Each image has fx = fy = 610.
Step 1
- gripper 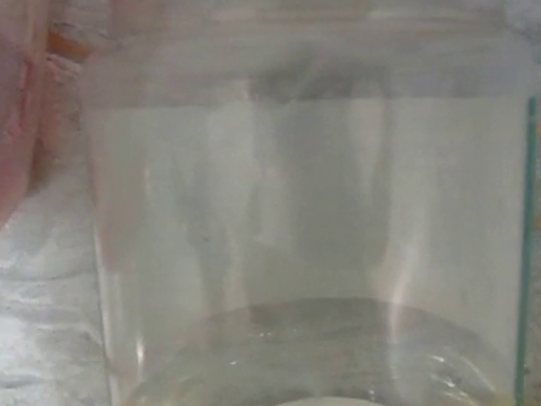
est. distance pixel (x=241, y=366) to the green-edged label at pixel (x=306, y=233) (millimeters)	19
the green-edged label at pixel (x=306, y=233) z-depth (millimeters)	74
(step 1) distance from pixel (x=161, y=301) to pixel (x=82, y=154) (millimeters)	31
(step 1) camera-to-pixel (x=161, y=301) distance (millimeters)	79
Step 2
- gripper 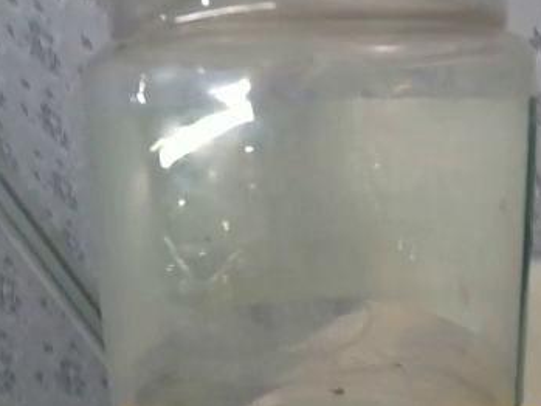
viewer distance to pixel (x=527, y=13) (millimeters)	326
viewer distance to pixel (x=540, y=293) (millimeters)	327
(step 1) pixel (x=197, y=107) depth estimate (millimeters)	74
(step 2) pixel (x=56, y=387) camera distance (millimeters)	736
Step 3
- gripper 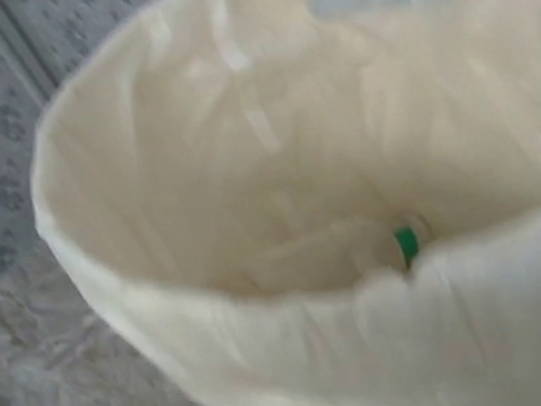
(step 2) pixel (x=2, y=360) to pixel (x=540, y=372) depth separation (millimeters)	345
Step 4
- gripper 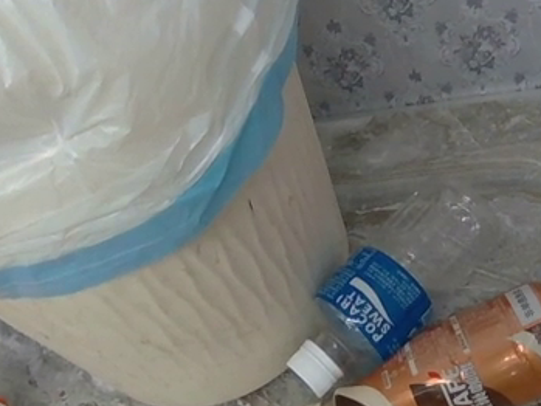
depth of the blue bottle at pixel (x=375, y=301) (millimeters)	352
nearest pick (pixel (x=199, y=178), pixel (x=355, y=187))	pixel (x=199, y=178)
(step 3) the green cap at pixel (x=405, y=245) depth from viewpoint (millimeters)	460
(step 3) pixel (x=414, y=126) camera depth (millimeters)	401
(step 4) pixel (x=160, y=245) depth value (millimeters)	262
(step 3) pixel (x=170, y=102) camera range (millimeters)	331
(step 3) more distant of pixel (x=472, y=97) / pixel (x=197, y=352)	pixel (x=472, y=97)
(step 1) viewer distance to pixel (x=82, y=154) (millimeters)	96
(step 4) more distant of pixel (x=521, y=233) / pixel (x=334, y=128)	pixel (x=334, y=128)
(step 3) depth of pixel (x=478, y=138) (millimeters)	378
